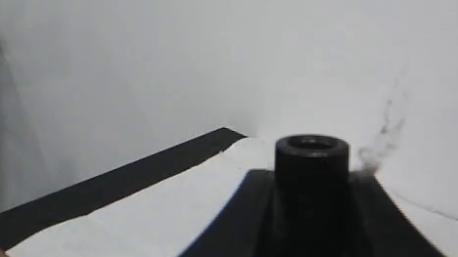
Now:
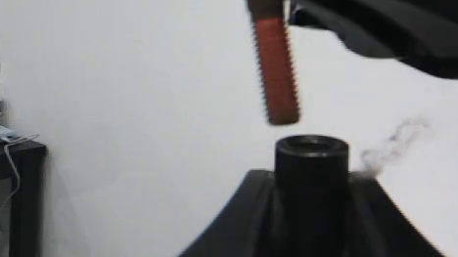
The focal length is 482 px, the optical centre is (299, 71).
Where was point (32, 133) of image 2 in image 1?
out of view
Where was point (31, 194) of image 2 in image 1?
out of view
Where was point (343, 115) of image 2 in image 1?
[303, 31]
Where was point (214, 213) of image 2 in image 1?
[165, 115]
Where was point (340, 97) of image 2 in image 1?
[301, 12]
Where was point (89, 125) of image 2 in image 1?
[39, 16]
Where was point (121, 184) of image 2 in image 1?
[71, 79]
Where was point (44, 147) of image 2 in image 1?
out of view
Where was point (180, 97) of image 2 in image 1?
out of view
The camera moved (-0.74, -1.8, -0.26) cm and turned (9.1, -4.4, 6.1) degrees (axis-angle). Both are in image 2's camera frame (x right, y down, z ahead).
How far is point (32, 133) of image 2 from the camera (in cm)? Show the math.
In image 1: out of view, so can't triangulate
Depth ≈ 131.5 cm
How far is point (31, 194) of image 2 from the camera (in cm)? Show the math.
In image 1: out of view, so can't triangulate
Depth ≈ 129.6 cm
